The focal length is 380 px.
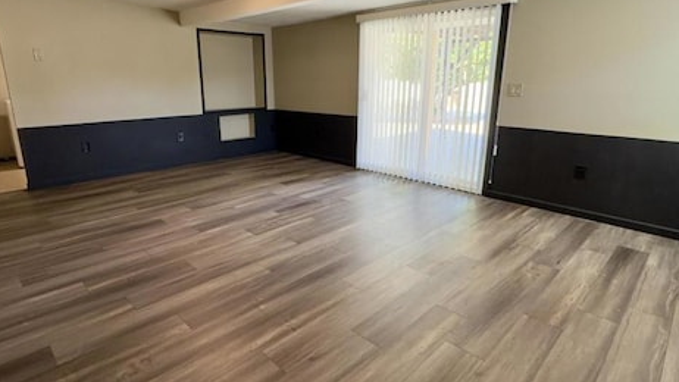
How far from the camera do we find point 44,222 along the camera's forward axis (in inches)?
138

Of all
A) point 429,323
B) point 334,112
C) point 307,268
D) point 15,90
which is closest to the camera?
point 429,323

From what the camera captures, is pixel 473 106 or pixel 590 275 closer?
pixel 590 275

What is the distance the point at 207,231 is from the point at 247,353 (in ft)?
5.62

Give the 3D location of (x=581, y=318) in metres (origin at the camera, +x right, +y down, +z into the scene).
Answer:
(1.39, 0.73, 2.33)

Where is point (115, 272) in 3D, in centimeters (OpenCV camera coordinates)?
(-162, 58, 263)

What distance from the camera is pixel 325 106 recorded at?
615cm

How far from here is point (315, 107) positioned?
20.7ft

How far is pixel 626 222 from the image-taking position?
3.70m

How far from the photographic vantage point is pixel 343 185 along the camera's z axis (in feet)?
16.2

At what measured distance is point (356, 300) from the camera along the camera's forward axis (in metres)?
2.41

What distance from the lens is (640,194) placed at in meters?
3.61

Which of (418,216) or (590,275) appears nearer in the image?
(590,275)

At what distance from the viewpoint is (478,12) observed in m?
4.15

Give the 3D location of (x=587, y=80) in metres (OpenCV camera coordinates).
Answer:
(2.29, -1.04, 3.67)

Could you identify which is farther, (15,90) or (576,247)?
(15,90)

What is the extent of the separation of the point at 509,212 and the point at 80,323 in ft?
12.5

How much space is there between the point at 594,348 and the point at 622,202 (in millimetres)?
2198

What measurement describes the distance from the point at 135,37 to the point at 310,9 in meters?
2.51

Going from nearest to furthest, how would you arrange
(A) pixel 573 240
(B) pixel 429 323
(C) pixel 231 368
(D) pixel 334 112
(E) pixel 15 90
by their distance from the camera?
(C) pixel 231 368 < (B) pixel 429 323 < (A) pixel 573 240 < (E) pixel 15 90 < (D) pixel 334 112

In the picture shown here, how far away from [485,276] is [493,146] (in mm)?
2110

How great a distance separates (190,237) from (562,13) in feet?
13.2

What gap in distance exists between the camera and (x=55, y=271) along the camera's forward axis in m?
2.62
